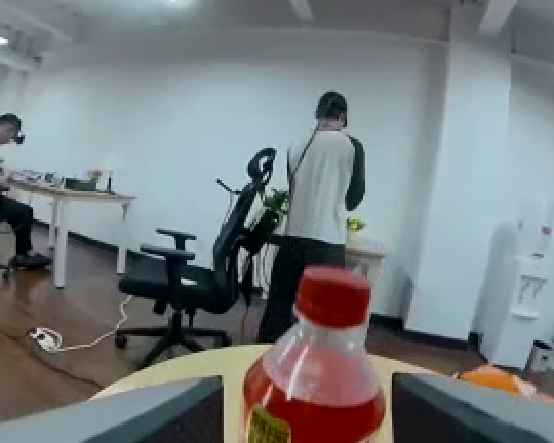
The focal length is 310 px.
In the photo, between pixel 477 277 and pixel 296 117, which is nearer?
pixel 477 277

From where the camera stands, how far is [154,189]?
10.547 ft

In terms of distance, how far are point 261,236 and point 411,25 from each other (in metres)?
2.285

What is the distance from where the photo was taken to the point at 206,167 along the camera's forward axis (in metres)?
3.010

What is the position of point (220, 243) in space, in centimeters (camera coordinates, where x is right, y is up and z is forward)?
(-27.6, -10.5, 151.8)

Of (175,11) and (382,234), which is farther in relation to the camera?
(175,11)

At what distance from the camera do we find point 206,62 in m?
2.973

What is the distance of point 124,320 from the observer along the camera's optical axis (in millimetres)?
1906

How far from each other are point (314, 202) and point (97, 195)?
6.151 ft

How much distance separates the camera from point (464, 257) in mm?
2175

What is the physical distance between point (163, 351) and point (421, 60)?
2861 mm

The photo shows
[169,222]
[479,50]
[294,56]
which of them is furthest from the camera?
[169,222]

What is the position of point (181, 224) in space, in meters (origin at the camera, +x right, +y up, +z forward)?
(-0.968, -0.031, 3.128)

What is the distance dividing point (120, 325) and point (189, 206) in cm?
148.7

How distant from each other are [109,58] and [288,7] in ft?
7.540

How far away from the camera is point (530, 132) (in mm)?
2055

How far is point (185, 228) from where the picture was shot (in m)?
3.116

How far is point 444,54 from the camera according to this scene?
2.255 metres

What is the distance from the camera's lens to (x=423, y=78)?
2.334 metres

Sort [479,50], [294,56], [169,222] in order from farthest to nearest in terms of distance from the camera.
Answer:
[169,222] > [294,56] > [479,50]

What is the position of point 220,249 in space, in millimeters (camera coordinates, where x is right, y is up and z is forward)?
(-270, -132, 1480)

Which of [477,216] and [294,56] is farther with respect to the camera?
[294,56]

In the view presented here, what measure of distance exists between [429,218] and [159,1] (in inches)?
139.44
